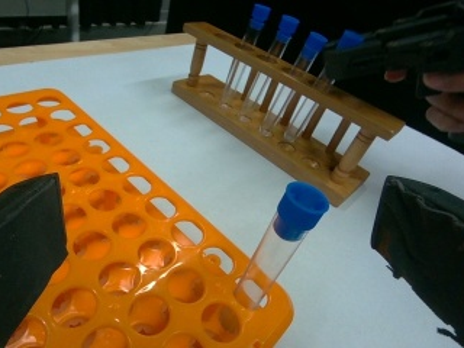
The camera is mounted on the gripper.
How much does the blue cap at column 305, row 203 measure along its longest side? 0.02m.
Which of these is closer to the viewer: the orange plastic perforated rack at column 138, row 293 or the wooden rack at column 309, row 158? The orange plastic perforated rack.
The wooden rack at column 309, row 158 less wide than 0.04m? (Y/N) N.
